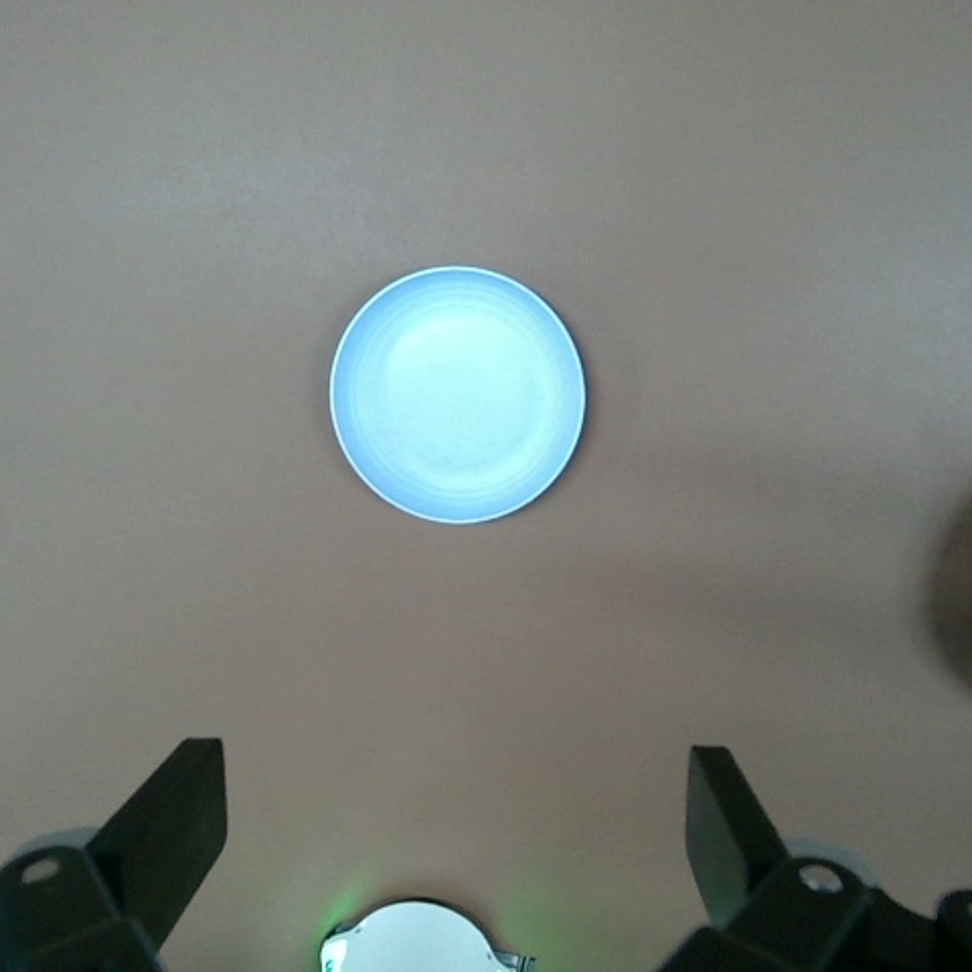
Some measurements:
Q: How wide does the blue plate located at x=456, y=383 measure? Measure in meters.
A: 0.20 meters.
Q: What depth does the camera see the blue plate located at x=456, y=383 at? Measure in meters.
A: 0.63 meters.
